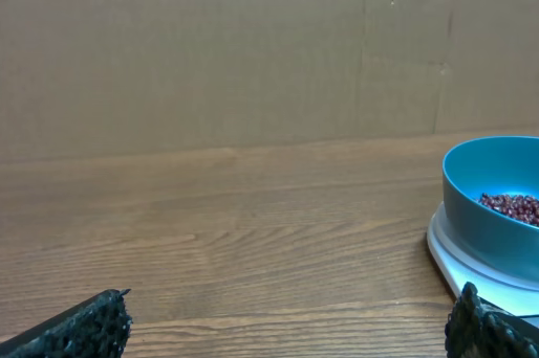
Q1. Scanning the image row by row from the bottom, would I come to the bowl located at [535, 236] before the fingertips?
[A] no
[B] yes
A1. A

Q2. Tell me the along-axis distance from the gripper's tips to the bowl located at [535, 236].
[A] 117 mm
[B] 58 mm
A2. A

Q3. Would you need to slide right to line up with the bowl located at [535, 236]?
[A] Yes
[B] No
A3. A

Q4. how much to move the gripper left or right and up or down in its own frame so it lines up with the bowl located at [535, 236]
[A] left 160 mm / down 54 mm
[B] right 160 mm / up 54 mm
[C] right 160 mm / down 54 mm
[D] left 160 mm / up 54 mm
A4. C

